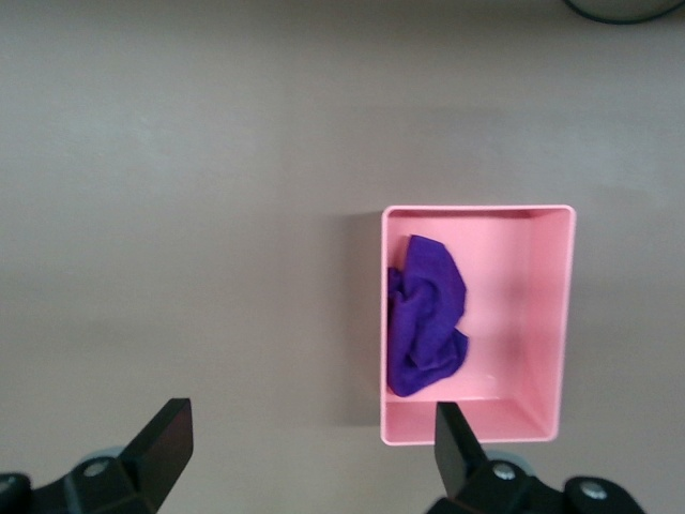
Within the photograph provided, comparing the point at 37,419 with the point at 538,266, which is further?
the point at 37,419

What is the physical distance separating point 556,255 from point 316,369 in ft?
1.25

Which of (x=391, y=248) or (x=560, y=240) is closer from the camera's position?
(x=560, y=240)

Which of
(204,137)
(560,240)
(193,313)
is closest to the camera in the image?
(560,240)

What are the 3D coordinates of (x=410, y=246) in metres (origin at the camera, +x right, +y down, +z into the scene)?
(0.092, -0.017, 0.588)

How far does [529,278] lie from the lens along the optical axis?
2.037 feet

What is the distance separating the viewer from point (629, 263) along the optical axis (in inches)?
24.60

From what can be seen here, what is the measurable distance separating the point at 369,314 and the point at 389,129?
0.892 feet

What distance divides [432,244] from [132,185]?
437mm

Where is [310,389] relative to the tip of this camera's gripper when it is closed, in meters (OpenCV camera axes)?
(-0.042, 0.143, 0.480)

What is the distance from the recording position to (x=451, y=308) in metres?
0.59

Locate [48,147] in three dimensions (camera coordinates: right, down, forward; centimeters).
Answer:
(-41.7, -15.7, 57.7)

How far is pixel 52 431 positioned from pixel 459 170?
0.74 meters

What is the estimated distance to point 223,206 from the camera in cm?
59.5

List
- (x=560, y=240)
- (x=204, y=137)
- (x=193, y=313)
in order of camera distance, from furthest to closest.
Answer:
1. (x=193, y=313)
2. (x=204, y=137)
3. (x=560, y=240)

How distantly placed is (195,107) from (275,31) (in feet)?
0.50

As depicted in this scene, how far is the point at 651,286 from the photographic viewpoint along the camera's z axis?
2.070ft

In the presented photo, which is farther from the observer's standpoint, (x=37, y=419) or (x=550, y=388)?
(x=37, y=419)

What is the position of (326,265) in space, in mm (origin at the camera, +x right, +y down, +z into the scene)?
(-27, 9, 614)

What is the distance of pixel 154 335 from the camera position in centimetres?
62.2

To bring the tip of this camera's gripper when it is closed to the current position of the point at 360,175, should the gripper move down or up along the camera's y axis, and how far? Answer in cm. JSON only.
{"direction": "up", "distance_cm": 18.0}

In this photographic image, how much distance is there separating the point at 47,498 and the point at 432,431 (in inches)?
21.59

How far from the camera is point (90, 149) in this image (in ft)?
1.90

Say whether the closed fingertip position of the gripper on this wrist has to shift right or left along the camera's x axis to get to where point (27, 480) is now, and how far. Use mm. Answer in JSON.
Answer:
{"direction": "left", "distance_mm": 71}

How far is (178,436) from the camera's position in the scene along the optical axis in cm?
13.8

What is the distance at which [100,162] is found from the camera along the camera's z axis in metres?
0.58

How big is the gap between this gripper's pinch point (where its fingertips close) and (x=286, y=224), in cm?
45.8
